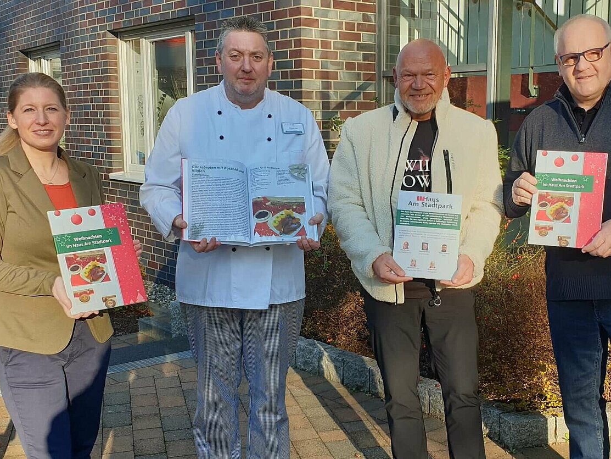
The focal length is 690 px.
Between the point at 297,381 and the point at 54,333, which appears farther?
the point at 297,381

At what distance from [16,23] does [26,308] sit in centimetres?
1001

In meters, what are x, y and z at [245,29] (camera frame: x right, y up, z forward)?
(-0.26, 0.86, 2.99)

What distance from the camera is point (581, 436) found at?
2.95 metres

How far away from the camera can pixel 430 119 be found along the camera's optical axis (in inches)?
117

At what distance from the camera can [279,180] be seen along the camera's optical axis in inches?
118

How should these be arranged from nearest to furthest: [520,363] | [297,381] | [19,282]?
[19,282], [520,363], [297,381]

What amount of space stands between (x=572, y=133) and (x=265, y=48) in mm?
1333

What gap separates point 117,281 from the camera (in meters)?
2.66

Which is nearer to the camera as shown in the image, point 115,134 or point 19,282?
point 19,282

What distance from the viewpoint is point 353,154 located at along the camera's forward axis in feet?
10.0

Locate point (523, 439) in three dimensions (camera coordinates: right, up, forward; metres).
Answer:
(1.21, -1.16, 3.84)

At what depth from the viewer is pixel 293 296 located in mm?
3216

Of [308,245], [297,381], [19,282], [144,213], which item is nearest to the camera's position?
[19,282]

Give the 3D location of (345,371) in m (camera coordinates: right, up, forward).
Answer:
(0.28, -1.00, 4.87)

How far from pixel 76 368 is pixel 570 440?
2.11 meters

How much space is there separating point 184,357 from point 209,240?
3.06 metres

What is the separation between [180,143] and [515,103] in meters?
3.38

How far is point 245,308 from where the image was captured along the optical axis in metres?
3.09

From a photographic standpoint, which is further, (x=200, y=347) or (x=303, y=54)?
(x=303, y=54)

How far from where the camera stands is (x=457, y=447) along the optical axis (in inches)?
117

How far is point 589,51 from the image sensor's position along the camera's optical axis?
105 inches

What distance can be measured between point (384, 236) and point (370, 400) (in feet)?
6.64
